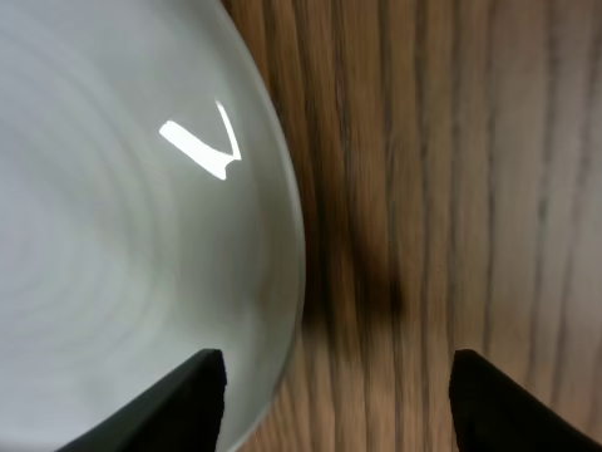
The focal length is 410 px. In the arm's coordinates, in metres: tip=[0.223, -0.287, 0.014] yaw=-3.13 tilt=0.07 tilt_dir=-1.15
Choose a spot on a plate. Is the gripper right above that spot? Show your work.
Plate: pixel (118, 236)
Going straight down, the gripper lands at: (333, 323)
Offset right in the image ≈ -0.057 m
Offset up in the image ≈ 0.026 m
Image right, in the arm's axes = (cos(yaw), sin(yaw)) = (cos(-3.13), sin(-3.13)) = (-1.000, -0.012)
Image up, in the arm's axes = (-sin(yaw), cos(yaw)) = (0.012, -1.000)
Move = offset right * image right + offset up * image up = -0.057 * (-1.000, -0.012) + 0.026 * (0.012, -1.000) = (0.057, -0.025) m
Target = tip + move = (0.223, -0.287) + (0.057, -0.025) = (0.280, -0.312) m
Length of the move = sqrt(0.057^2 + (-0.025)^2) = 0.062 m
Lined up (within 0.02 m)? 0.062 >= 0.02, so no
